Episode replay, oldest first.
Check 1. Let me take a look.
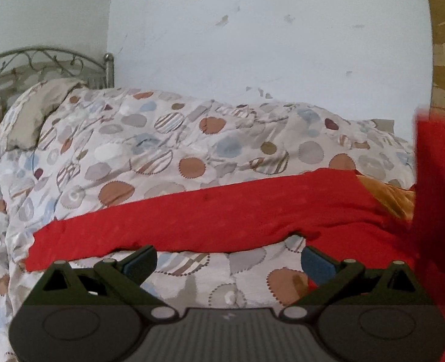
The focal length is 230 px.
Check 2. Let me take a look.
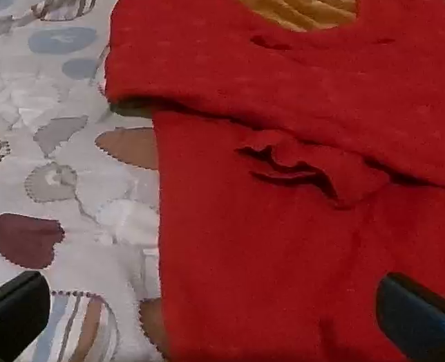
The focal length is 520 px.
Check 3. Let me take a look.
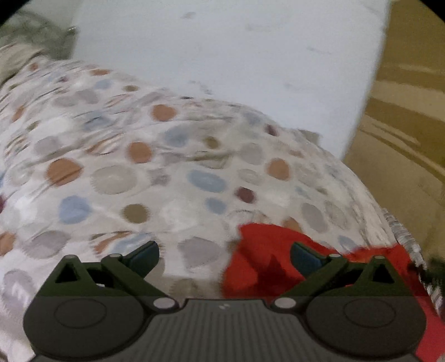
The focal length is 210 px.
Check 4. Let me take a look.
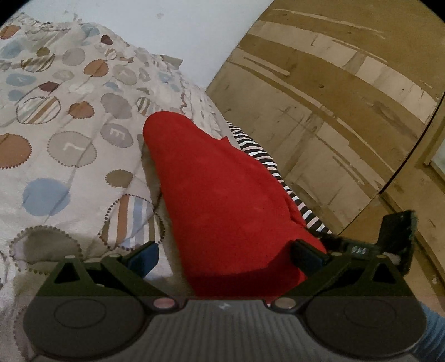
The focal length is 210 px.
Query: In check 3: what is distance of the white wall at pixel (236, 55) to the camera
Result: I'd say 1.095 metres.
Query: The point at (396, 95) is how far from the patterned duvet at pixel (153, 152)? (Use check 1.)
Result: About 1.388 metres, straight-line.
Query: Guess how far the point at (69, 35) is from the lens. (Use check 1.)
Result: Depth: 1.015 metres.
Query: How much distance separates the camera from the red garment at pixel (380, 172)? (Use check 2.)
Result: The camera is 0.315 metres from the red garment at pixel (380, 172).
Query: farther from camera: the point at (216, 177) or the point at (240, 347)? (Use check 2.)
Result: The point at (216, 177) is deeper.
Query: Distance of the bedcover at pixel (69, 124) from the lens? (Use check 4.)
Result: Around 0.211 metres.
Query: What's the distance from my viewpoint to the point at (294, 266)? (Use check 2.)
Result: I'd say 0.264 metres.
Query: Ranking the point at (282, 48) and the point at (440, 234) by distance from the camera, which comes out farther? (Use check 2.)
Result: The point at (282, 48), it's more distant.
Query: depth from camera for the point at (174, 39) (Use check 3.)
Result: Close to 1.032 metres.
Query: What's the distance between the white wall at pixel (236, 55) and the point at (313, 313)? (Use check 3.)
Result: It's about 1.382 metres.
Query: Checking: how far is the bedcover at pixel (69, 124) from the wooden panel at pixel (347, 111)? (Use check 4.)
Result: roughly 0.910 metres
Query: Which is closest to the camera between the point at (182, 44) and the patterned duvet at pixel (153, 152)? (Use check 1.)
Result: The patterned duvet at pixel (153, 152), it seems.
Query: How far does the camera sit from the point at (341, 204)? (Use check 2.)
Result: Roughly 0.295 metres from the viewpoint.
